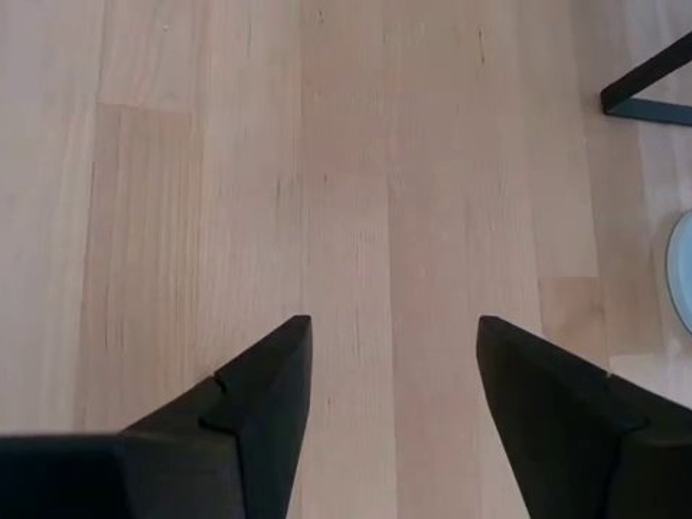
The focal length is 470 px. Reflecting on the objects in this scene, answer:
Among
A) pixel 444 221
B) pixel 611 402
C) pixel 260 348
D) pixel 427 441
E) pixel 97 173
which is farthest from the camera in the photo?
pixel 444 221

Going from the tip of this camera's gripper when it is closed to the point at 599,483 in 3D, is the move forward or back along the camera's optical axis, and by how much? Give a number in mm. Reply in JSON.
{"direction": "back", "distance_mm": 46}

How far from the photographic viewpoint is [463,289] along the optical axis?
25.5 cm

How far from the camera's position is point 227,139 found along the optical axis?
0.229m

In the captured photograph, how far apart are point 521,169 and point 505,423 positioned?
221 millimetres

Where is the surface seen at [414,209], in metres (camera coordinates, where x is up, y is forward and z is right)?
(0.027, 0.254, 0.037)

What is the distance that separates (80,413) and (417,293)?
16.2cm

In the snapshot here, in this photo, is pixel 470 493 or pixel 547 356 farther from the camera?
pixel 470 493

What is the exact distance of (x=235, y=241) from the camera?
223mm

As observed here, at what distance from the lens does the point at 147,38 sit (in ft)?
0.740

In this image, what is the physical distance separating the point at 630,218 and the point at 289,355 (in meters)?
0.297

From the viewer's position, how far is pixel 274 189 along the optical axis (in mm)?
232

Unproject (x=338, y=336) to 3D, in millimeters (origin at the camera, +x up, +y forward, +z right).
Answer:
(-38, 230, -4)

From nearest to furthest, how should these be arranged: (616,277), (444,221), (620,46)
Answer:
(444,221)
(616,277)
(620,46)

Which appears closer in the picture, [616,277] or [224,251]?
[224,251]

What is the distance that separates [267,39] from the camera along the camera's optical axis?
24.4 cm

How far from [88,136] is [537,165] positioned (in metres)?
0.244

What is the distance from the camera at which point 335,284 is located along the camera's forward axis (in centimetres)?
23.4

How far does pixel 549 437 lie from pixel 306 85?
8.52 inches

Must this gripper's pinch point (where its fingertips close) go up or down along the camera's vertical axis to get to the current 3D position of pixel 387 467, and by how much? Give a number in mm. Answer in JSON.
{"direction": "down", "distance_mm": 83}

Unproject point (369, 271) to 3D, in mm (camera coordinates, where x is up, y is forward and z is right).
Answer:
(-6, 240, 12)

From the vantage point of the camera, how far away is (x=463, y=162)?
0.268 m

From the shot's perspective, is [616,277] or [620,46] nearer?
[616,277]

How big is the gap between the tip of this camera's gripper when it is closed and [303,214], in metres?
0.137

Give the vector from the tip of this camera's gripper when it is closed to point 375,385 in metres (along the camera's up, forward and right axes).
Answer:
(-0.044, 0.123, 0.001)

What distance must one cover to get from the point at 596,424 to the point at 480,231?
209mm

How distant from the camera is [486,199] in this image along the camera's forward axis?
0.269m
